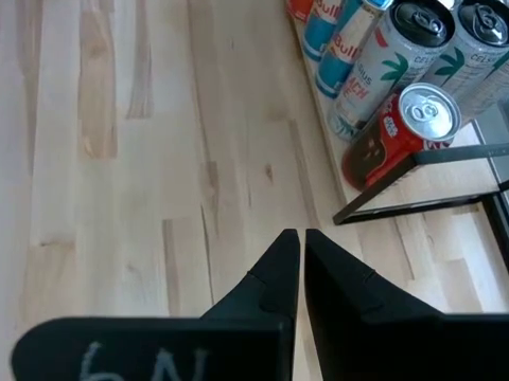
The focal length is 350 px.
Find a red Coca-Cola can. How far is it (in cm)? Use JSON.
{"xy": [414, 126], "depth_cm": 26.6}
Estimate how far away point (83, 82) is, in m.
0.423
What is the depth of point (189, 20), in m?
0.483
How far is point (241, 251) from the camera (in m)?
0.383
